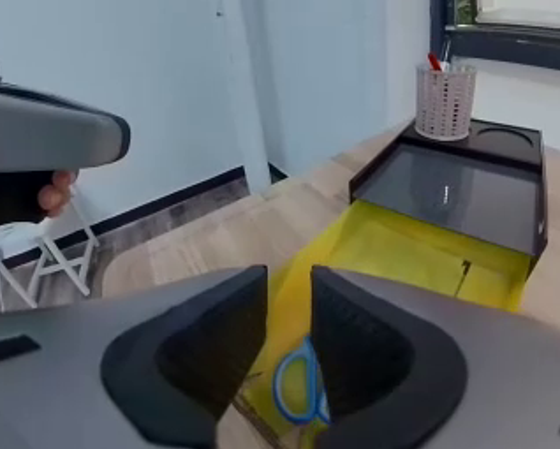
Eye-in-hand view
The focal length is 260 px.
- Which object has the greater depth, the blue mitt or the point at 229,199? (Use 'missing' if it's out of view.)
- missing
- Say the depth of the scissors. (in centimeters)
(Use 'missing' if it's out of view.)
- 22.8 cm.
